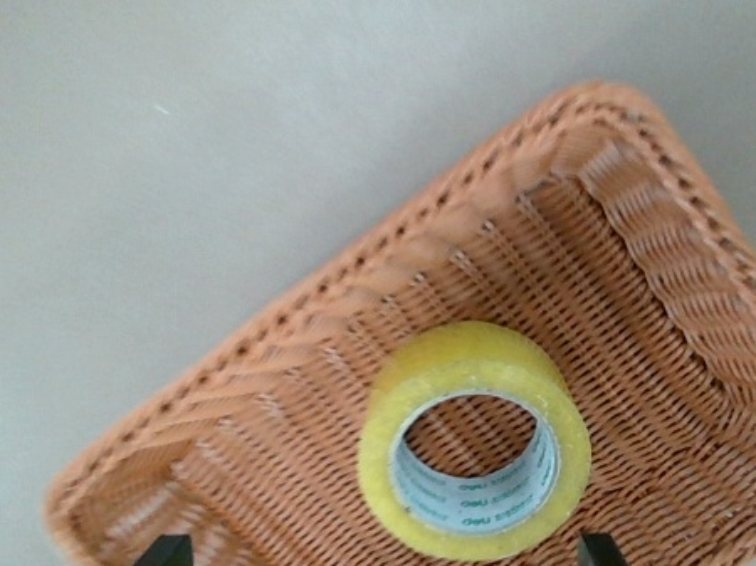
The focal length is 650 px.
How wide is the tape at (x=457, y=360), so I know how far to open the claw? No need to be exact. approx. 11 centimeters
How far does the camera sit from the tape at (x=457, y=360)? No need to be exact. approx. 30 centimeters
